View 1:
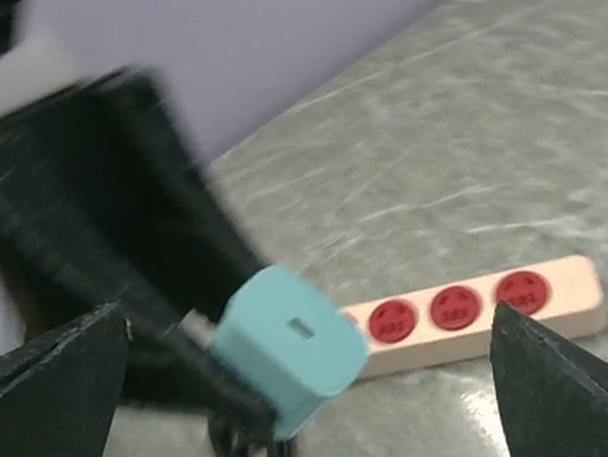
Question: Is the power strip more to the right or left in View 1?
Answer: Right.

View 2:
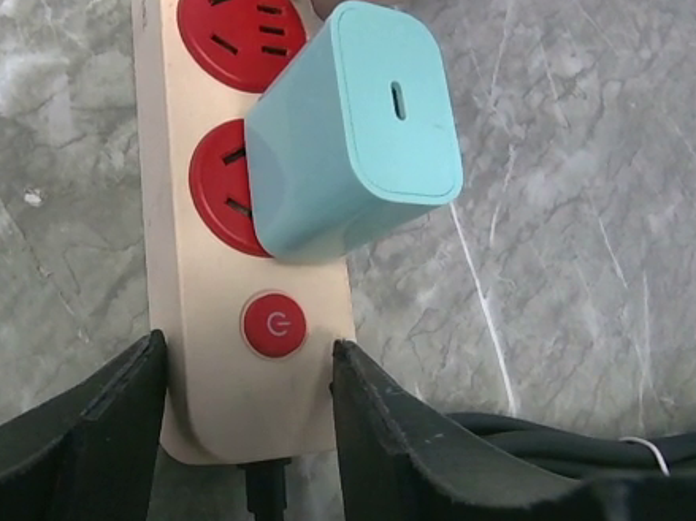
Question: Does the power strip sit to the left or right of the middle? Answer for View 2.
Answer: Left.

